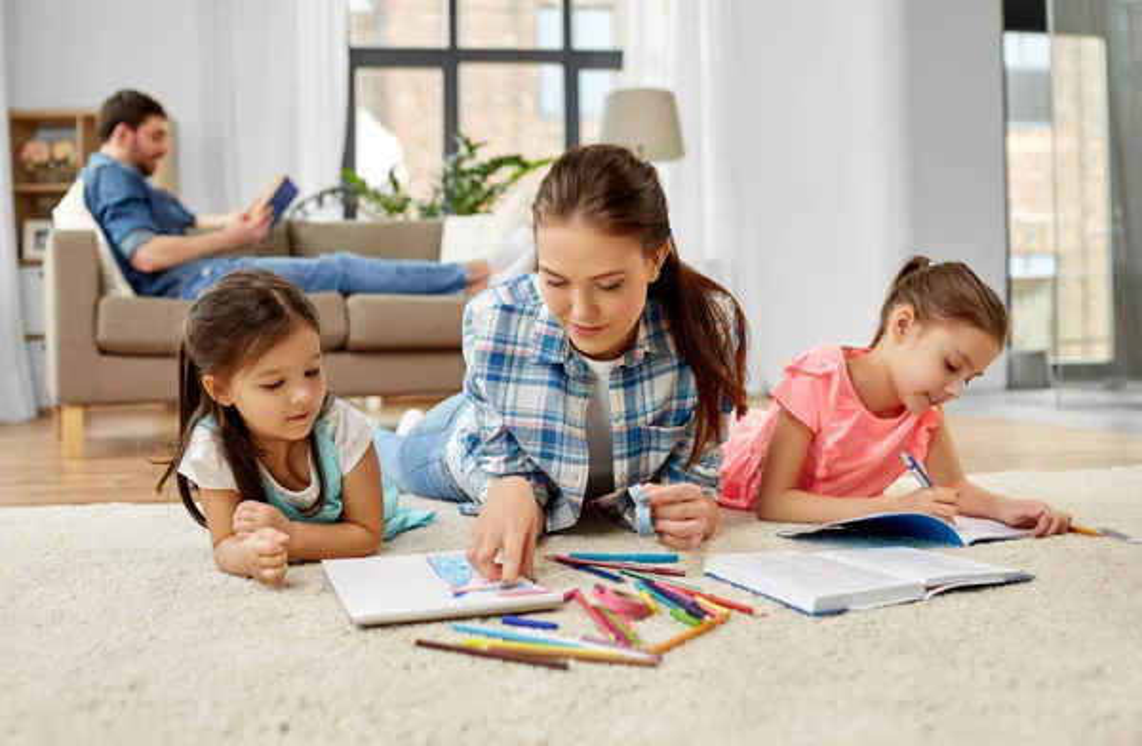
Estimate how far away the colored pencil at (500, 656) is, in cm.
90.6
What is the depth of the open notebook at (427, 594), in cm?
109.8
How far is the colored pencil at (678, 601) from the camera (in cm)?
105.6
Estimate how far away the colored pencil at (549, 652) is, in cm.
90.3
